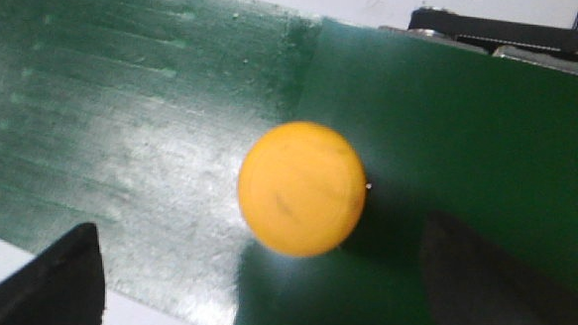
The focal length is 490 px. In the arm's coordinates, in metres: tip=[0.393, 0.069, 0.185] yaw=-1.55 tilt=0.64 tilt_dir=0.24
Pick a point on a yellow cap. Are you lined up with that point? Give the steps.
Yellow cap: pixel (301, 188)
Where the gripper would land, going straight down: (288, 256)
Gap right in the picture ≈ 0.005 m
Gap up in the picture ≈ 0.020 m
Picture right, in the arm's axes = (cos(yaw), sin(yaw)) = (cos(-1.55), sin(-1.55)) = (0.021, -1.000)
Picture up, in the arm's axes = (-sin(yaw), cos(yaw)) = (1.000, 0.021)
Move = gap right * picture right + gap up * picture up = 0.005 * (0.021, -1.000) + 0.020 * (1.000, 0.021) = (0.020, -0.005) m
Target = tip + move = (0.393, 0.069) + (0.020, -0.005) = (0.413, 0.064) m
Distance to move = sqrt(0.020^2 + (-0.005)^2) = 0.021 m
Lined up (within 0.02 m)? 0.021 >= 0.02, so no
